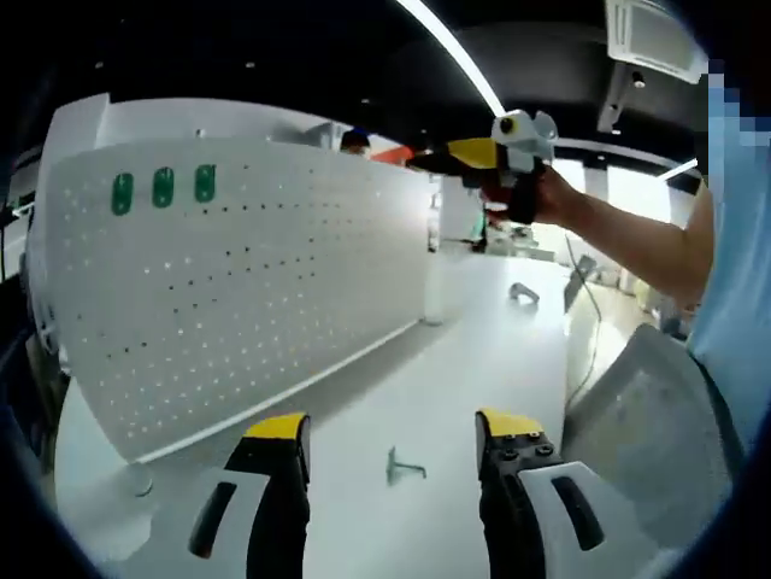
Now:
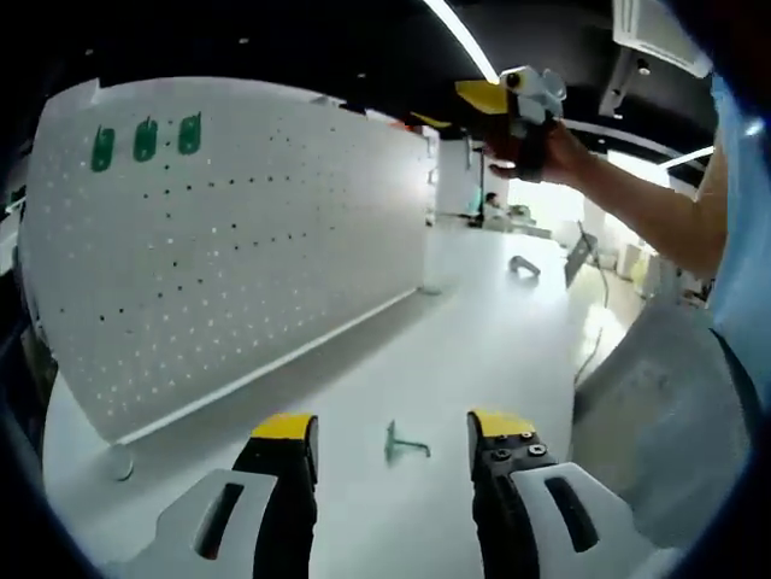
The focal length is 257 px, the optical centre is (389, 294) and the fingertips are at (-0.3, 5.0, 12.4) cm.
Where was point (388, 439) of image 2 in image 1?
[389, 462]
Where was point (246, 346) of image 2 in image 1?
[259, 379]
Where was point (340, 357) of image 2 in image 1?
[345, 389]
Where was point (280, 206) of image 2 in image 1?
[289, 244]
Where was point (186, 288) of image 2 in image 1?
[204, 325]
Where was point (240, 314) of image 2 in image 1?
[254, 350]
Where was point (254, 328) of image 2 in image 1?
[267, 363]
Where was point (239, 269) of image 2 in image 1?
[252, 307]
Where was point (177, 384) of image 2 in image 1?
[195, 410]
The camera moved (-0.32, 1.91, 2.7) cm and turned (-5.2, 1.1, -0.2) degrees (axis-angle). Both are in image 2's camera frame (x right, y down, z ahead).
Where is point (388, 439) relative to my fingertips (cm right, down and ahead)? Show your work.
Match in image 1: (389, 462)
Lens distortion: too large to triangulate
Depth ≈ 23.0 cm
Right of the camera ≈ -0.1 cm
Down from the camera ≈ 14.6 cm
Offset = (right, down, depth) - fingertips = (-0.1, 14.6, 23.0) - (-0.3, 5.0, 12.4) = (0.2, 9.6, 10.6) cm
Is that point where the fingertips would close? no
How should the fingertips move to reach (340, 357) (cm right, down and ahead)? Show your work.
Match in image 1: (345, 389)
Lens distortion: small
Corrected for the turn = (345, 389) rotated by (5.2, -1.1, 0.2) degrees = (341, 363)
Shift in y = 363 - 357 = 6 px, too small to triangulate
Depth ≈ 36.5 cm
Right of the camera ≈ -7.2 cm
Down from the camera ≈ 9.3 cm
Offset = (right, down, depth) - fingertips = (-7.2, 9.3, 36.5) - (-0.3, 5.0, 12.4) = (-6.9, 4.3, 24.1) cm
Is that point where the fingertips would close? no
